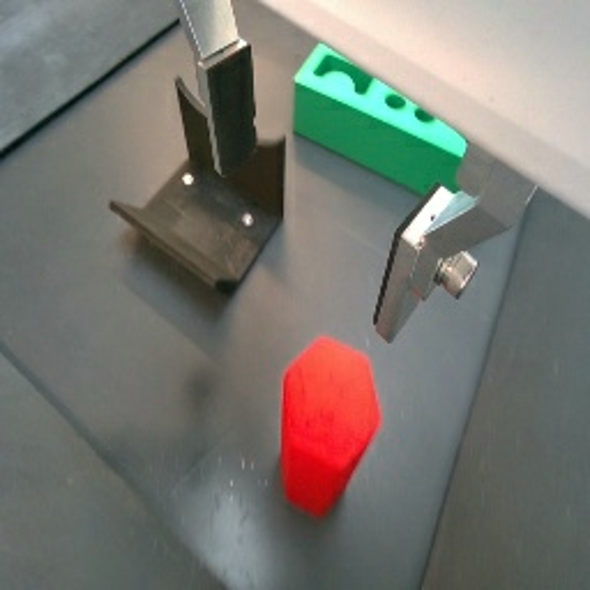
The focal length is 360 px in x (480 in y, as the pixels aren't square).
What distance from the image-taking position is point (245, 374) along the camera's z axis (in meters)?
0.290

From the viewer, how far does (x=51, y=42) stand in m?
0.419

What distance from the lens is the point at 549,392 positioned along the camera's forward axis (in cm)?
24.1

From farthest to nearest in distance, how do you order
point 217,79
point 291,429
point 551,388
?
point 551,388 > point 291,429 > point 217,79

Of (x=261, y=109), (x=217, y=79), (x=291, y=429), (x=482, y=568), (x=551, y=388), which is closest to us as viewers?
(x=217, y=79)

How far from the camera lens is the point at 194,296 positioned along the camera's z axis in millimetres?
321

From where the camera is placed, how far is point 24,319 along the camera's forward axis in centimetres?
30.6

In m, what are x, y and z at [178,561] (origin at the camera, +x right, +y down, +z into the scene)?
(-0.067, 0.122, 0.217)

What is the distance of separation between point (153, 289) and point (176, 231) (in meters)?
0.049

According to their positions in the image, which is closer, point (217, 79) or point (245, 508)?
point (217, 79)

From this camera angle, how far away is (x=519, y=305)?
11.91 inches

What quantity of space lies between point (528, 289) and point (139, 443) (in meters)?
0.330

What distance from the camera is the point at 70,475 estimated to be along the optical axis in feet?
0.747

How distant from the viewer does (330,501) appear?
22.0 cm

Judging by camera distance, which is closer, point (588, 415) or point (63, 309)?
point (588, 415)

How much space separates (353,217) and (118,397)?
9.76 inches

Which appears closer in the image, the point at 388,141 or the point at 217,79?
the point at 217,79

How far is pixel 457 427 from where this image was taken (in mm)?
277

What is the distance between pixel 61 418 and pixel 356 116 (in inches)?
12.99

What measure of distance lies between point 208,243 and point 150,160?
0.396ft

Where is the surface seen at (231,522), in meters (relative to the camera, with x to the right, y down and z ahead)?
(-0.039, 0.116, 0.244)

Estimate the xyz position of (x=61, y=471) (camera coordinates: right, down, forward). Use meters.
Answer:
(-0.145, 0.085, 0.227)

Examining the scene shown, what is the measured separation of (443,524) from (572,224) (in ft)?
0.768
